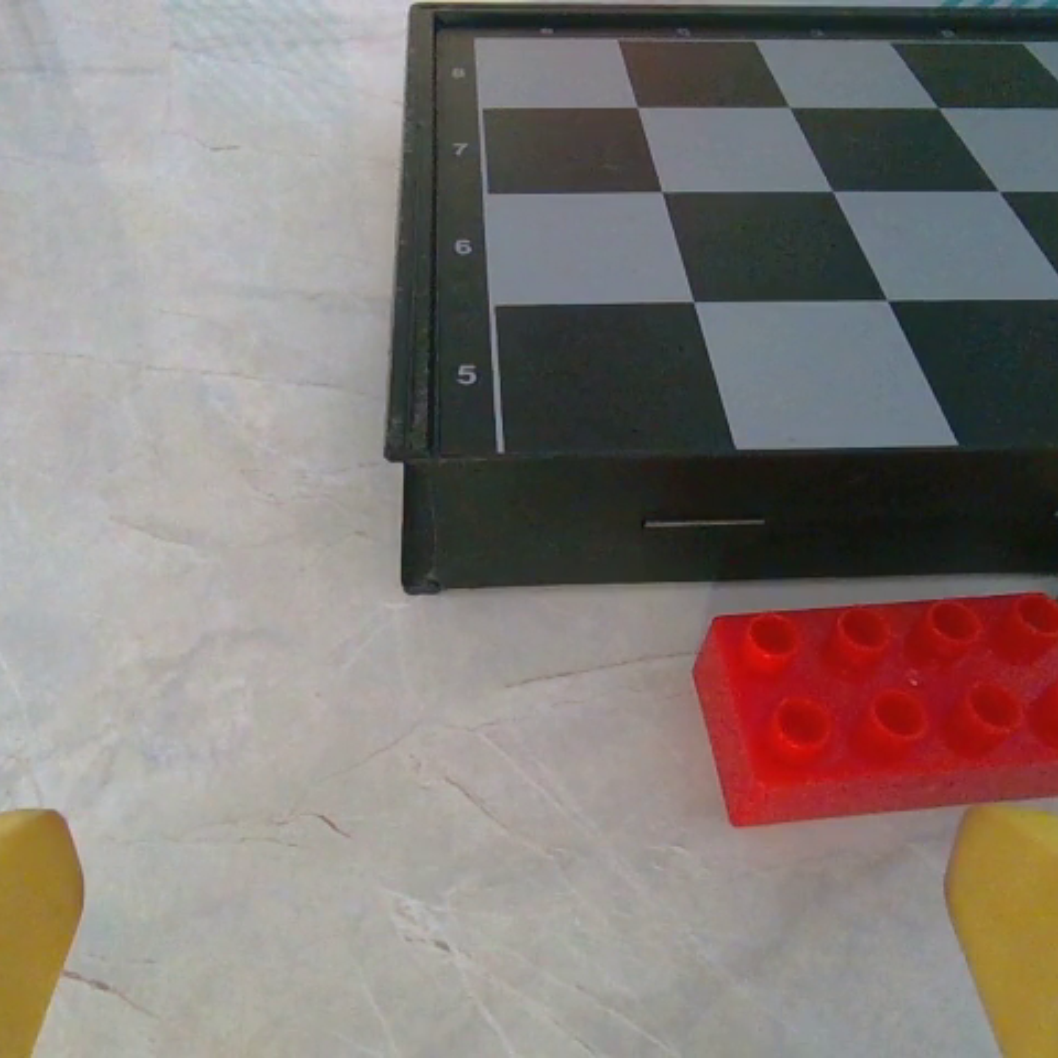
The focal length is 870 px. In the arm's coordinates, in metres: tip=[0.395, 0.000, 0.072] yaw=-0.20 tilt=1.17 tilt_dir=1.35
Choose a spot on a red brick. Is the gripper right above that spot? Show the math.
Red brick: at (907, 706)
Where the gripper would land: (495, 984)
Error right in the picture ~ 0.065 m
Error up in the picture ~ 0.036 m
Picture right, in the arm's axes = (cos(yaw), sin(yaw)) = (cos(-0.20), sin(-0.20)) = (0.980, -0.199)
Picture up, in the arm's axes = (-sin(yaw), cos(yaw)) = (0.199, 0.980)
Move = error right * picture right + error up * picture up = 0.065 * (0.980, -0.199) + 0.036 * (0.199, 0.980) = (0.071, 0.022) m
Goal = tip + move = (0.395, 0.000) + (0.071, 0.022) = (0.466, 0.022) m
Length of the move = sqrt(0.071**2 + 0.022**2) = 0.074 m
Lined up (within 0.02 m)? 0.074 >= 0.02, so no
